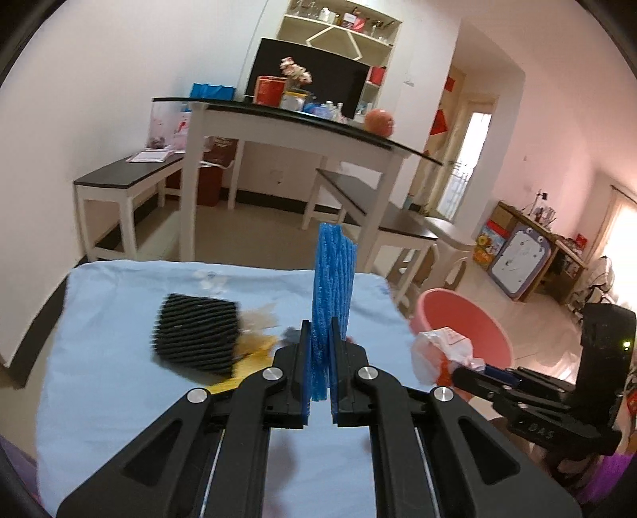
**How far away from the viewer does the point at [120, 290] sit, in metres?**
0.252 m

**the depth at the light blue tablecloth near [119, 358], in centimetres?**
18.7 cm

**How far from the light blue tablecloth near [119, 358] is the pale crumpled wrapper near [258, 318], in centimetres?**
17.6 cm

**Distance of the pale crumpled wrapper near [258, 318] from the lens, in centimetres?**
25.9 cm

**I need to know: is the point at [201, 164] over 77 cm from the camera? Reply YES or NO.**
YES

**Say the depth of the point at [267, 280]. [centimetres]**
36.6 cm

